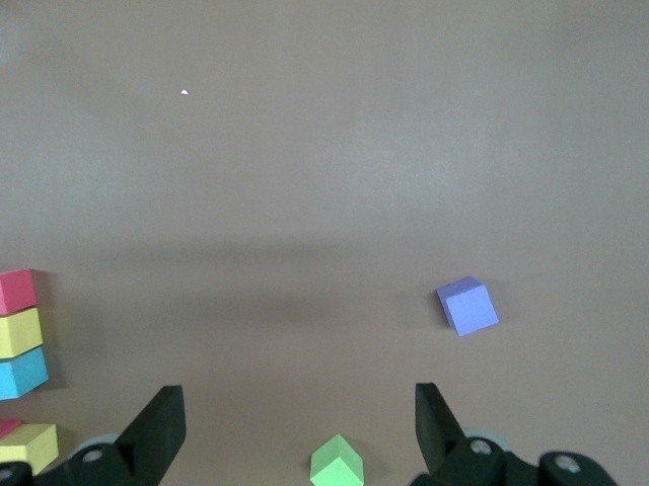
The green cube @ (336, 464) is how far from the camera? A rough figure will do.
about 0.58 m

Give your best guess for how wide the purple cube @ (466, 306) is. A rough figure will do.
about 0.06 m

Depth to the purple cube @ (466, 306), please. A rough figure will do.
about 0.55 m

